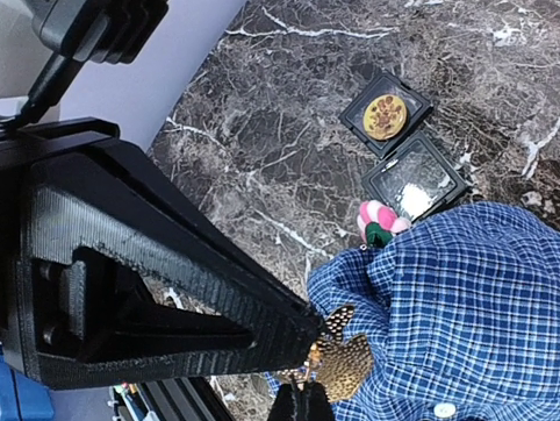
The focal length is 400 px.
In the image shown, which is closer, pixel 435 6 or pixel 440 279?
pixel 440 279

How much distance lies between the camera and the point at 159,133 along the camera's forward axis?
59.1 centimetres

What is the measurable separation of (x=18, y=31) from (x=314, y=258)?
318 millimetres

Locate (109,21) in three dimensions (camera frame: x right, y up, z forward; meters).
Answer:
(-0.039, 0.042, 0.078)

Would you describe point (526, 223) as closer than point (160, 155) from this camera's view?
Yes

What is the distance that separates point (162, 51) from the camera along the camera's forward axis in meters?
0.542

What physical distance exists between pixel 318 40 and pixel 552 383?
1.379 ft

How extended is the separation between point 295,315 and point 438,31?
0.355m

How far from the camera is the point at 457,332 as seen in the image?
15.0cm

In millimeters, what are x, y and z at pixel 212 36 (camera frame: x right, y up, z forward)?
(-107, 267, 569)

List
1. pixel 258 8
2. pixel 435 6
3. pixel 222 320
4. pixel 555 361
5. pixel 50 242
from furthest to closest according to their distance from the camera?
pixel 258 8, pixel 435 6, pixel 555 361, pixel 222 320, pixel 50 242

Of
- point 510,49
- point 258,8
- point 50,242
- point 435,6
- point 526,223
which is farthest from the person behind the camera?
point 258,8

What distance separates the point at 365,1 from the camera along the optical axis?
41.4cm

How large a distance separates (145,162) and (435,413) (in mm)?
202

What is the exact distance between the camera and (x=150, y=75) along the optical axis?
55.0 centimetres

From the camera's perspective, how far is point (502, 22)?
30.6cm

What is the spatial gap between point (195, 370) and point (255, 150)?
369mm

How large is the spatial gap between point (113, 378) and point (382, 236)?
0.744 feet

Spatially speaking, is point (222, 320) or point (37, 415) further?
point (37, 415)

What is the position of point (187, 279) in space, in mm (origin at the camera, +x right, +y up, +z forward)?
(-22, -16, 90)

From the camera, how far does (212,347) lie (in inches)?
3.94

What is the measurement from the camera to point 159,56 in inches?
21.42

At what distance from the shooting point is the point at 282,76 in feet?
1.505
